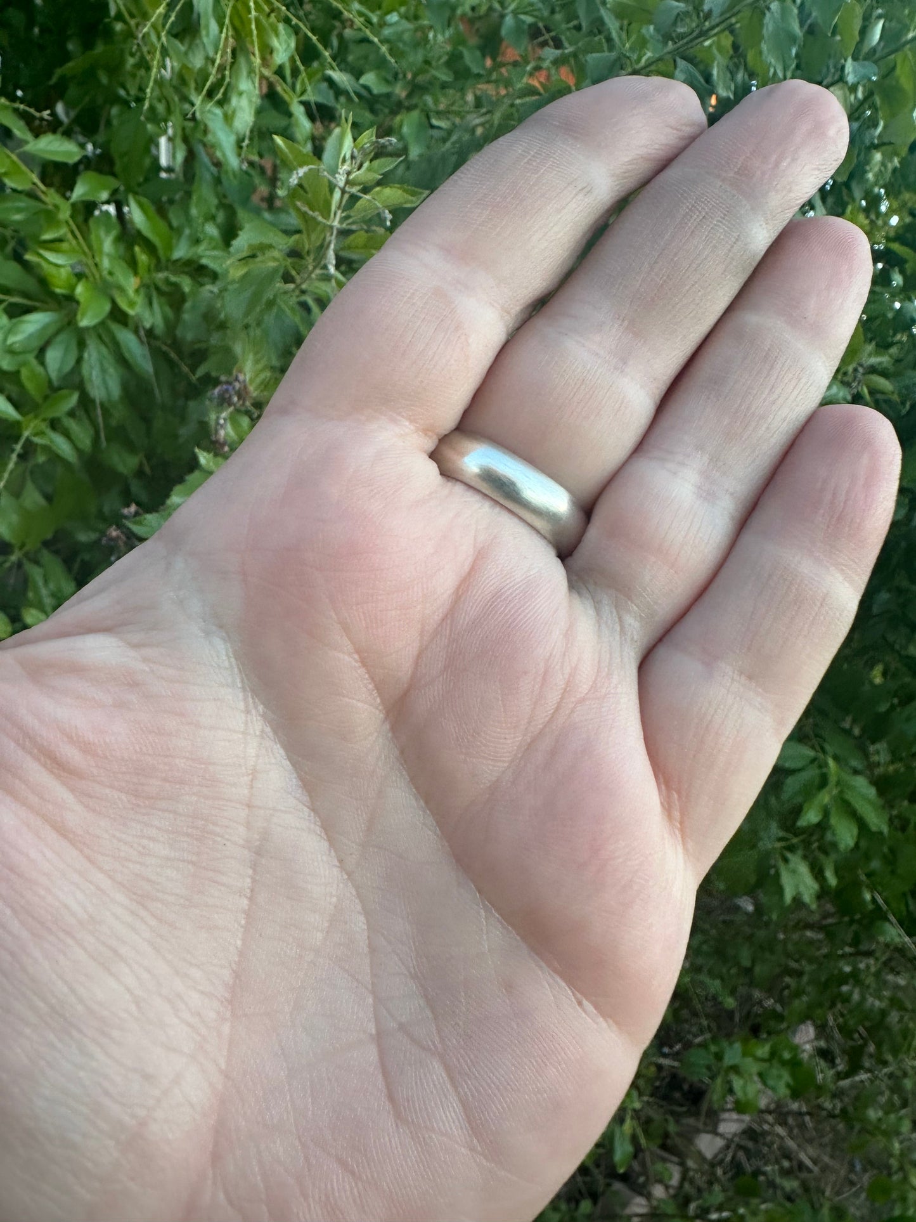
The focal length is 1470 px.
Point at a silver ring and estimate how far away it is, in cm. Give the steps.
Position in the image: (513, 486)
Edge pixels: (442, 439), (582, 533)
Span in the image = √((582 - 442)² + (533 - 439)²) = 169 px
True span ≈ 2.3 cm
Distance from the camera = focal length × true span / span in the image = 1470 × 2.3 / 169 = 20.0 cm
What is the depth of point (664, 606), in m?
0.201
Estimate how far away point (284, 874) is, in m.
0.181
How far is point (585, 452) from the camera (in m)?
0.203
